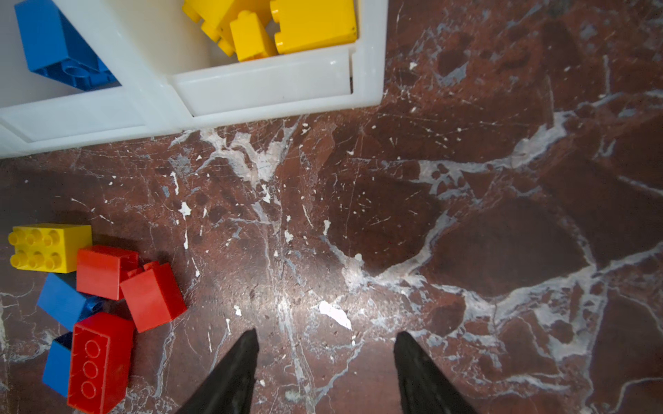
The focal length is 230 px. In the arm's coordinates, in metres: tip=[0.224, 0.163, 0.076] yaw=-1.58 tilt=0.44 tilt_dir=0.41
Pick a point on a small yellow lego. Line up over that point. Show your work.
Small yellow lego: pixel (47, 245)
Where the gripper would land: (339, 278)
Offset right in the image ~ -0.215 m
Offset up in the image ~ 0.019 m
Image right, in the arm's axes = (cos(yaw), sin(yaw)) = (cos(-1.58), sin(-1.58)) = (-0.009, -1.000)
Image up, in the arm's axes = (-sin(yaw), cos(yaw)) = (1.000, -0.009)
Move = offset right * image right + offset up * image up = -0.215 * (-0.009, -1.000) + 0.019 * (1.000, -0.009) = (0.021, 0.215) m
Target = tip + move = (0.224, 0.163) + (0.021, 0.215) = (0.245, 0.378) m
Distance to move = sqrt(0.021**2 + 0.215**2) = 0.216 m
Already lined up (within 0.02 m)? 0.216 >= 0.02, so no
